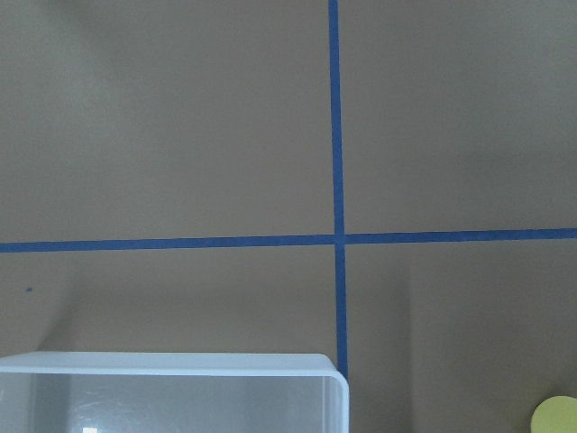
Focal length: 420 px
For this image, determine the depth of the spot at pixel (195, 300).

Its depth is about 425 mm.

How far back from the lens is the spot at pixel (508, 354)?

Somewhere near 401 mm.

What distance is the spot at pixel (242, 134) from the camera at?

The spot at pixel (242, 134) sits about 444 mm away.

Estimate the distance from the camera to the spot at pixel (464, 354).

Close to 404 mm.

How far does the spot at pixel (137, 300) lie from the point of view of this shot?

428 mm, roughly.

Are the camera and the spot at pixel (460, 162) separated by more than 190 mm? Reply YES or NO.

YES

